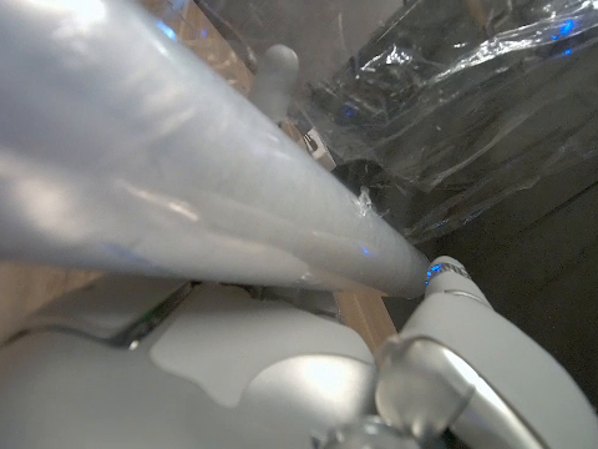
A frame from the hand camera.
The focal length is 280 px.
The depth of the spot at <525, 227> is 51 centimetres.
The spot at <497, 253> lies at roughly 52 centimetres from the camera.
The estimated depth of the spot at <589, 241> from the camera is 45 centimetres.
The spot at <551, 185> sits 52 centimetres from the camera.
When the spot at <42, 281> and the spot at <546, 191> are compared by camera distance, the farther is the spot at <546, 191>.
